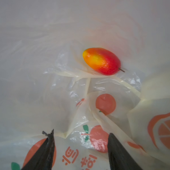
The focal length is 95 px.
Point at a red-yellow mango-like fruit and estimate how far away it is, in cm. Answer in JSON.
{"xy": [102, 61], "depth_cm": 21.3}
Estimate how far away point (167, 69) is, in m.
0.197
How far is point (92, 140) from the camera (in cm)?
17.7
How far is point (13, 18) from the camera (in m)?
0.391
